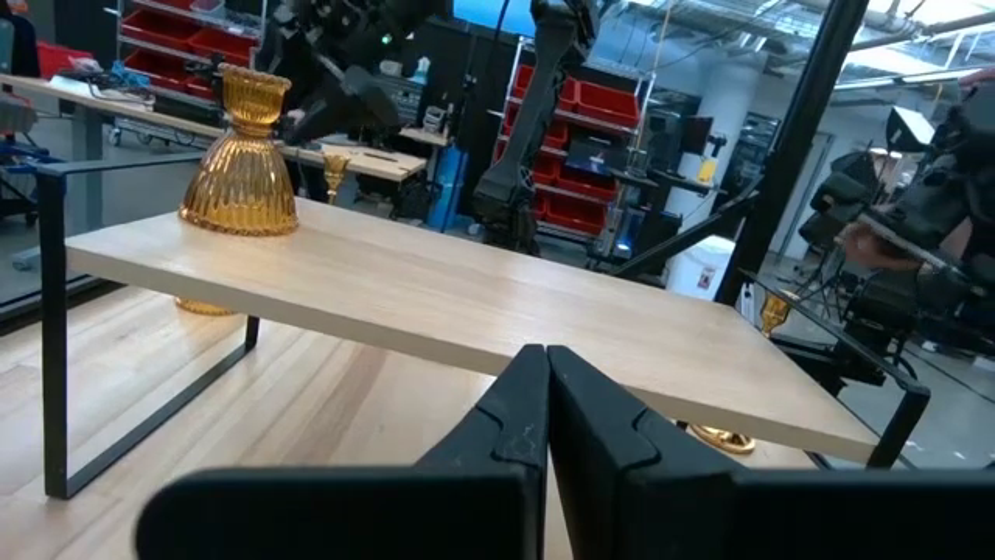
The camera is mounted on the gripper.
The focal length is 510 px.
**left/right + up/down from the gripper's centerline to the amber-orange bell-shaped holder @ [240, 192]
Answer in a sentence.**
Getting the TCP in line with the amber-orange bell-shaped holder @ [240, 192] takes 16.2 centimeters to the left and 0.7 centimeters up.

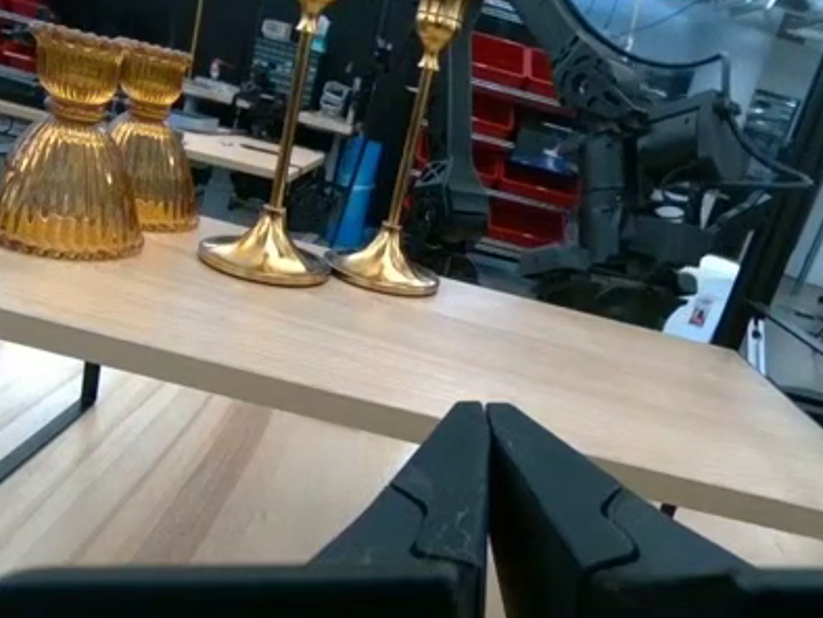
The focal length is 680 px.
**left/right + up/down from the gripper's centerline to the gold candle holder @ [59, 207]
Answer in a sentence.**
Getting the TCP in line with the gold candle holder @ [59, 207] takes 16.8 centimeters to the left and 0.3 centimeters up.

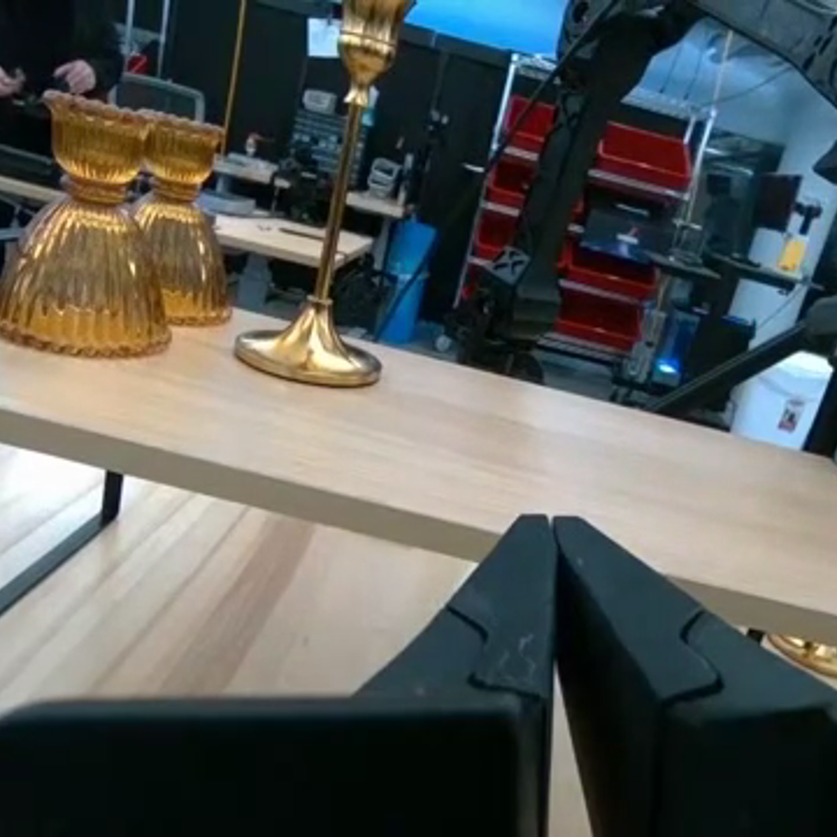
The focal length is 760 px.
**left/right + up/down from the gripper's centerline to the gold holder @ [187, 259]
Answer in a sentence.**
Getting the TCP in line with the gold holder @ [187, 259] takes 15.3 centimeters to the left and 0.8 centimeters up.

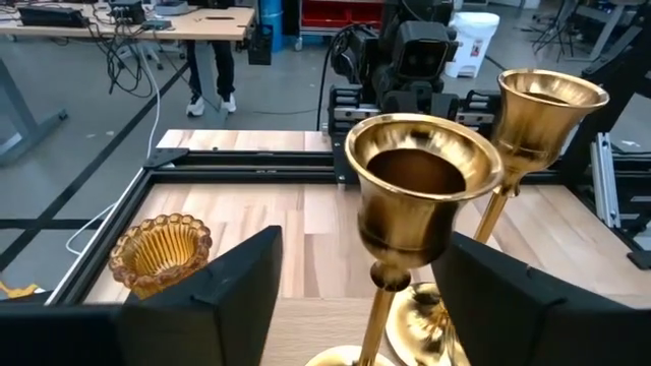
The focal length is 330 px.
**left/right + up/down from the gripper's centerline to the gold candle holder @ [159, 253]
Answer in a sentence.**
Getting the TCP in line with the gold candle holder @ [159, 253] takes 8.5 centimeters to the left and 2.2 centimeters down.

